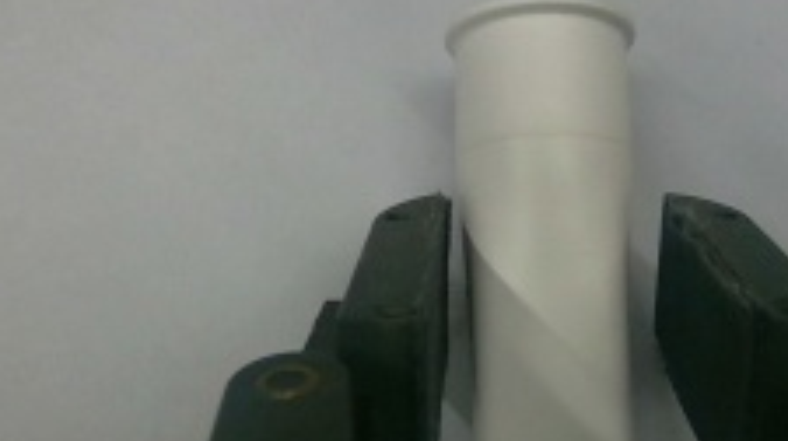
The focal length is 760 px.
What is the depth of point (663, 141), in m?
0.114
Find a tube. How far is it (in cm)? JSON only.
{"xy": [541, 145], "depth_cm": 8.0}
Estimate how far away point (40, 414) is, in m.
0.106
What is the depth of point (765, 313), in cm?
6.9
